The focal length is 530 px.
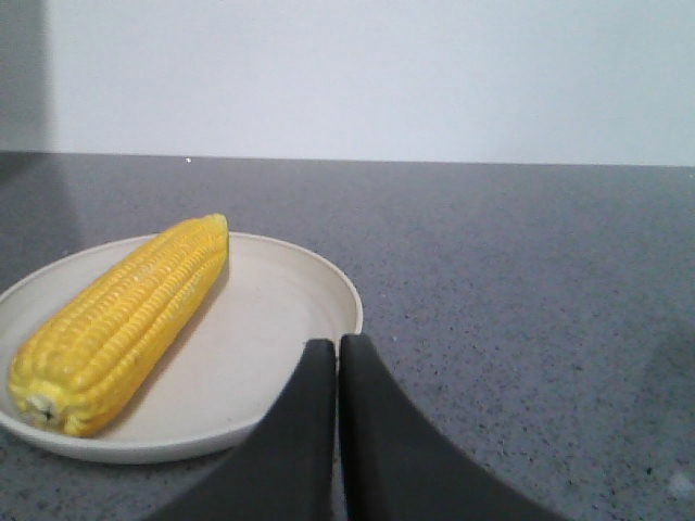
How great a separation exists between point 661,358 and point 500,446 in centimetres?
13.2

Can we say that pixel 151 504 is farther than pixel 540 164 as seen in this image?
No

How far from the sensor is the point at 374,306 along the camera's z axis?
0.348 meters

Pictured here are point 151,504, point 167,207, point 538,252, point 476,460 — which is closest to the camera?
point 151,504

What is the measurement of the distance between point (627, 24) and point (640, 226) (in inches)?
10.43

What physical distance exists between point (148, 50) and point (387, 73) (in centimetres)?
26.7

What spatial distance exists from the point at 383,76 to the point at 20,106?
41.4 centimetres

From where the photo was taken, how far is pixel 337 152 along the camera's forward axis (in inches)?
25.81

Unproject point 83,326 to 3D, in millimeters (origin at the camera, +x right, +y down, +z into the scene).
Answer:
(-107, 39, 231)

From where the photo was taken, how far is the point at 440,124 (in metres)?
0.651

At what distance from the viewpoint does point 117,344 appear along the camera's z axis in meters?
0.234

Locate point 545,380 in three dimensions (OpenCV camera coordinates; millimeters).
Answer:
(112, 78, 288)

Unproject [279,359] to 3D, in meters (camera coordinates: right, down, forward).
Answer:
(-0.029, 0.065, 0.280)

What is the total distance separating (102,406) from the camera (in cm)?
22.6

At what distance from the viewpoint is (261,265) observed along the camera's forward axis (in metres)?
0.360

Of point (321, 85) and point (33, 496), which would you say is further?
point (321, 85)

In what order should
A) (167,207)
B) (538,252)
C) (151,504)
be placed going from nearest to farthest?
1. (151,504)
2. (538,252)
3. (167,207)

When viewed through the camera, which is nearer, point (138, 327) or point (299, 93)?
point (138, 327)

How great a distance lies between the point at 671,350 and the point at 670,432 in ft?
0.248

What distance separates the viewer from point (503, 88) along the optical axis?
25.09 inches

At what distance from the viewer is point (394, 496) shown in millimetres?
62

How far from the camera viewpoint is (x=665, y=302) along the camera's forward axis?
370mm

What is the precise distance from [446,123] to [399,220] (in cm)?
22.3
